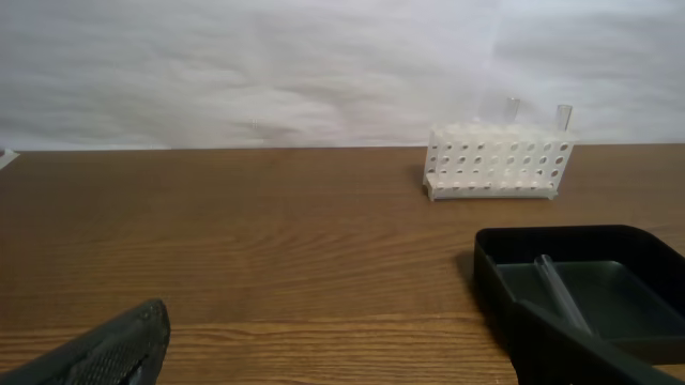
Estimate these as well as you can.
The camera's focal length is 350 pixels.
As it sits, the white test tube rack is 9.3cm tall.
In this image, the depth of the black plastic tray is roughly 34.7cm.
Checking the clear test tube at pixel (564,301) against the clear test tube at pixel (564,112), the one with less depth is the clear test tube at pixel (564,301).
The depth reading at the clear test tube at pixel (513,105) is 61.4cm.
